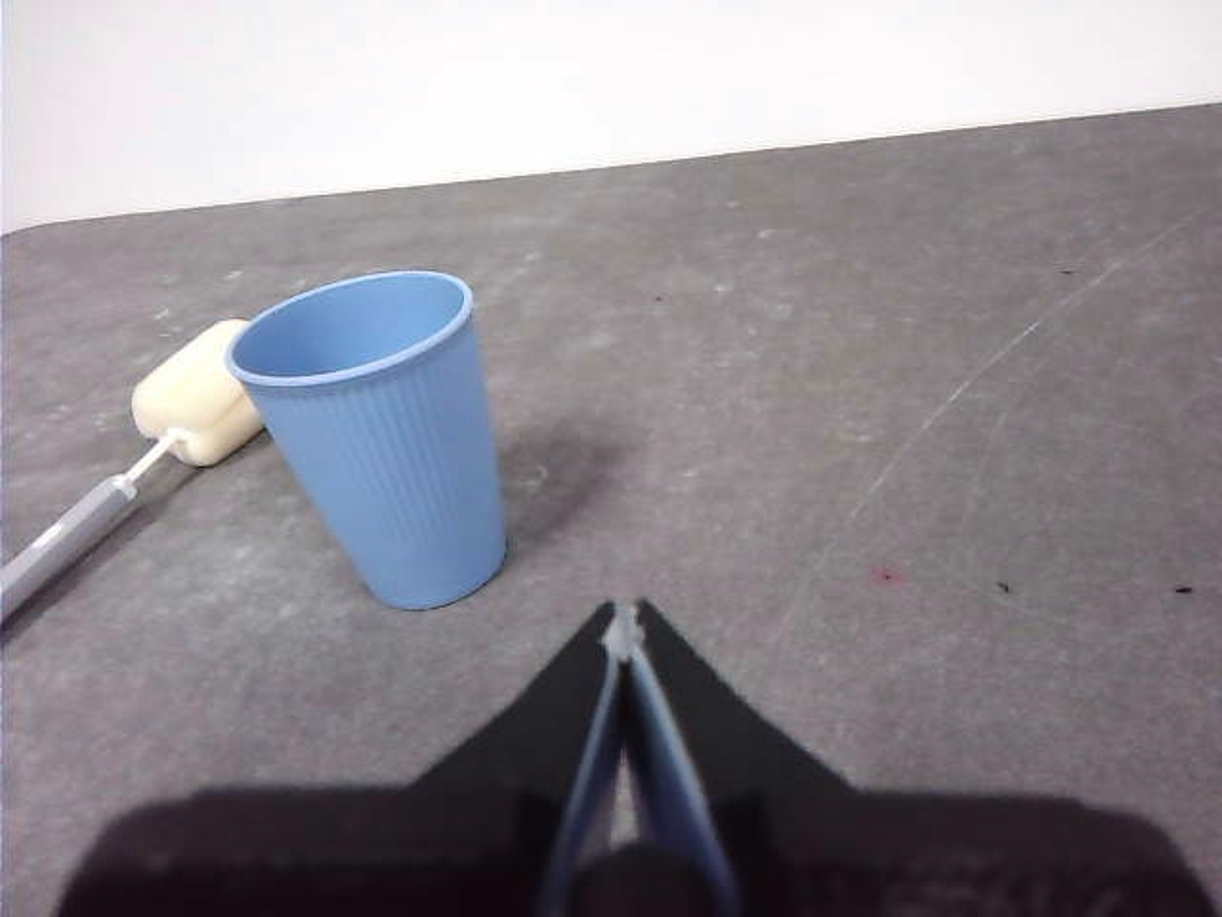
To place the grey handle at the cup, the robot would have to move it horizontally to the right in the image.
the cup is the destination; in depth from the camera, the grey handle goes closer
